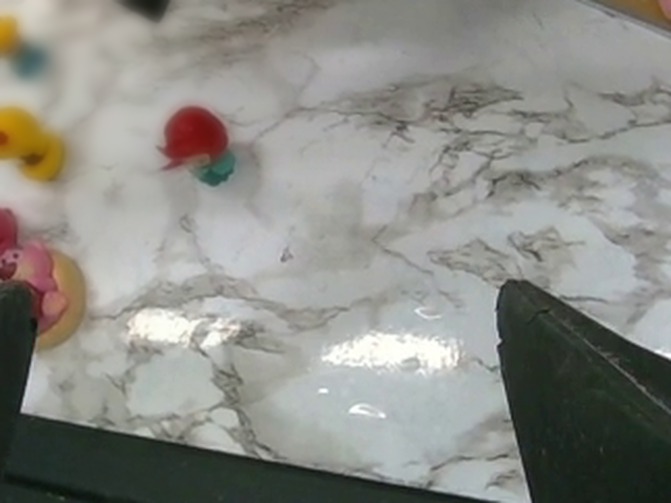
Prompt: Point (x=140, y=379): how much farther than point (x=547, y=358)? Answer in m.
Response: 0.339 meters

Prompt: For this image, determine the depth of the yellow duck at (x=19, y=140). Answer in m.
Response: 0.487 meters

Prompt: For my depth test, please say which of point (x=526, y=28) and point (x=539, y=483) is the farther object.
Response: point (x=526, y=28)

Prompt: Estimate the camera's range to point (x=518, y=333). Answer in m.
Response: 0.135 meters

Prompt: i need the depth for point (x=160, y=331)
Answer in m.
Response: 0.466 meters

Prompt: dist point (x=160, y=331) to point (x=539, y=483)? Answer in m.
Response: 0.363 meters

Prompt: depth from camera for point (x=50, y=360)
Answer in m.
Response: 0.483 meters

